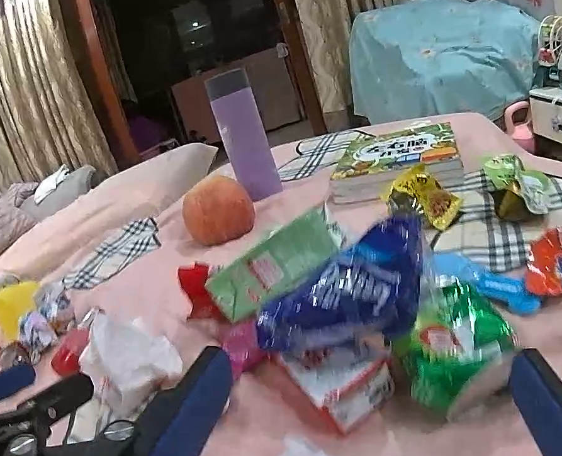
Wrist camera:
(1) What's nearer the camera in this picture, pixel (448,336) or pixel (552,36)?
Solution: pixel (448,336)
(2) how far is pixel (238,282) from pixel (343,62) in real life
[millimetres] Roughly is fine.
Solution: 2379 mm
(3) Of the two, pixel (219,71) and pixel (343,62), which one is farther back?
Solution: pixel (219,71)
(4) Which of these is closer to the viewer: pixel (280,397) or pixel (426,52)?
Solution: pixel (280,397)
(5) Could you tell me how far apart pixel (448,336) and pixel (219,71) really are in millimetres? Roughly is fine.
Solution: 3894 mm
(6) Could you work out the distance between pixel (280,397) and pixel (426,52) in millimetres? Roughly is fine.
Solution: 1780 mm
(7) Need depth of pixel (238,282) from the camera. [millimetres] Roughly is fine.
Solution: 237 mm
